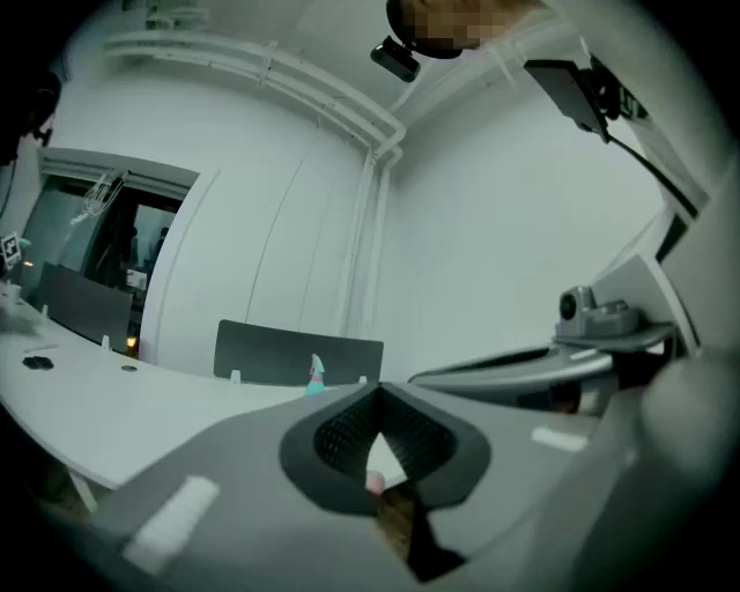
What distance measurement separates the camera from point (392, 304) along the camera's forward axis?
128.9 cm

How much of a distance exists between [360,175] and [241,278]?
4.927 ft

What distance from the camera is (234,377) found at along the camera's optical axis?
1.834 feet

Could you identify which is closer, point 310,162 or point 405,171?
point 310,162

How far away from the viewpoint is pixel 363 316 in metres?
1.24

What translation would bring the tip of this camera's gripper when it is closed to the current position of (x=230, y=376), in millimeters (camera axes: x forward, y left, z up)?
(446, 575, -275)

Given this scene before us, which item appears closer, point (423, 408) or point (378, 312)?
point (423, 408)

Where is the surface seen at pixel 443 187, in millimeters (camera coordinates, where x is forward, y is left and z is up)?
(1264, -600, 897)

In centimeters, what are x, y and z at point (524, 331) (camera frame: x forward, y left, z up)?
(63.2, -68.9, -16.3)

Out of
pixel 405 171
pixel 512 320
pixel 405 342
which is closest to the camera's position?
pixel 512 320

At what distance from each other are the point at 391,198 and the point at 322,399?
2.02 metres

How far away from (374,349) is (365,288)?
1.739 feet

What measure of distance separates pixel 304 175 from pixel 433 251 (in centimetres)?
119.5

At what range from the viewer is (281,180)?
1097 millimetres

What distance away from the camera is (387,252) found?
1.45 meters

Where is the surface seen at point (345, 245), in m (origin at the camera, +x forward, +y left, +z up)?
(1.327, 0.205, 0.388)

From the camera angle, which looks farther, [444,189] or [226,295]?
[444,189]

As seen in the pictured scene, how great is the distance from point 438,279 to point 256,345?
104.8 centimetres

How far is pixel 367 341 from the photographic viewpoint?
0.94 metres

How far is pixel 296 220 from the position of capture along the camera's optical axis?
1126 mm

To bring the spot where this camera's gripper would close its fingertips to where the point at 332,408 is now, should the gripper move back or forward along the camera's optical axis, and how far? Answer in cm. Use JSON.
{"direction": "back", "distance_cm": 4.0}

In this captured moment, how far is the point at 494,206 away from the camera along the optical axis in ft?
2.93

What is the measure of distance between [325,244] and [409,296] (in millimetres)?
714

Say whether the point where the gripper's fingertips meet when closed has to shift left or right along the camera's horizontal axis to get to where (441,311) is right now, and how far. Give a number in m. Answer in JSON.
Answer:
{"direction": "right", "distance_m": 0.402}

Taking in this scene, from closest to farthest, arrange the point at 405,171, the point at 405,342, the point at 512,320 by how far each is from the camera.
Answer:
the point at 512,320 → the point at 405,342 → the point at 405,171

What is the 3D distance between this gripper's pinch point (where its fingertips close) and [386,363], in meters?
1.11

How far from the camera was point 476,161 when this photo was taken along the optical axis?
3.525 feet
